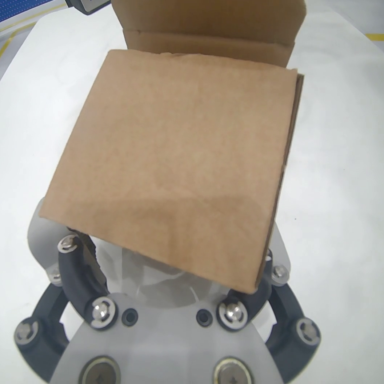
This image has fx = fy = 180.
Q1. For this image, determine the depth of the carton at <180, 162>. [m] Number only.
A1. 0.066

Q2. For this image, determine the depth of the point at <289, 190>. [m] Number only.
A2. 0.153

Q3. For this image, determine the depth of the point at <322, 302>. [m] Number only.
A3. 0.118

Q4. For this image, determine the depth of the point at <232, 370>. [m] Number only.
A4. 0.046

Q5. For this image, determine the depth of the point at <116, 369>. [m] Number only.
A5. 0.043

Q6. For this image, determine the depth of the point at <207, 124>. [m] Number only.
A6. 0.070

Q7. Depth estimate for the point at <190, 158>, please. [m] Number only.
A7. 0.067

